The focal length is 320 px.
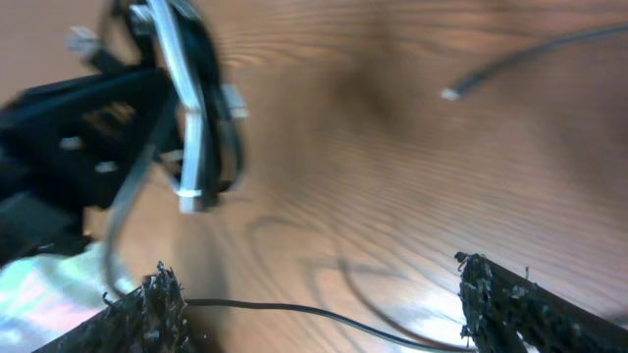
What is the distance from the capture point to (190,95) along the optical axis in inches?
4.62

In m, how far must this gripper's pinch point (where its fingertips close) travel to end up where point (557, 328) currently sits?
0.06

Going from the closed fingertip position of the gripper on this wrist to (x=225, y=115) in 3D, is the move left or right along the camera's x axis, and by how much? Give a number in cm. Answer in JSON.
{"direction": "left", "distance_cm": 3.5}

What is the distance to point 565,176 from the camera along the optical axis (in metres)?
0.18

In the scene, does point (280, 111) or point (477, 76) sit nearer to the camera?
point (477, 76)

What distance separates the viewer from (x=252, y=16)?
0.50m

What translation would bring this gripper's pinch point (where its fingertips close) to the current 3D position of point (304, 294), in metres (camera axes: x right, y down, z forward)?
(-0.006, 0.083, 0.216)

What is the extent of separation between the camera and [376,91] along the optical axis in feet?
0.97

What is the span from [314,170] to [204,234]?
231 millimetres

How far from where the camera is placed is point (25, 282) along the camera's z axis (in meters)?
0.75

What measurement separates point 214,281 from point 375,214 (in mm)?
266

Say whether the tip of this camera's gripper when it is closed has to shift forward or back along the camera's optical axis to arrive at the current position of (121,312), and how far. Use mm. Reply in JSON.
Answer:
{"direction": "back", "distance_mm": 26}

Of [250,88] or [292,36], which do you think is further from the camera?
[250,88]

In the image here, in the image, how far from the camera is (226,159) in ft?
0.46

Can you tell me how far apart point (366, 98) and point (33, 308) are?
0.95m

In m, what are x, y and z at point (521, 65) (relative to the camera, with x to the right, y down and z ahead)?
(0.143, -0.074, 0.213)

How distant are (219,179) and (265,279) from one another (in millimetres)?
241

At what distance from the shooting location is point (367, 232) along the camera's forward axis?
0.899ft

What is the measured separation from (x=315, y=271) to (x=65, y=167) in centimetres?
21.7

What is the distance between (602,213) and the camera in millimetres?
171

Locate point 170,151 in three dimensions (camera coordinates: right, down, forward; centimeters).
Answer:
(-8.7, -1.4, 19.6)

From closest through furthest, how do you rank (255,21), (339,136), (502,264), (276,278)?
(502,264), (339,136), (276,278), (255,21)

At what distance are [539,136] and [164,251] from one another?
1.852 feet

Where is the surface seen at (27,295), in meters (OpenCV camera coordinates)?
(-0.680, 0.291, 0.759)

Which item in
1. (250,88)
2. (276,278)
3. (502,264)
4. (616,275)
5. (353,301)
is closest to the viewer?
(616,275)

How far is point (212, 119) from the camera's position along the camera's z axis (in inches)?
4.97

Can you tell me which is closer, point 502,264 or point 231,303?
point 502,264
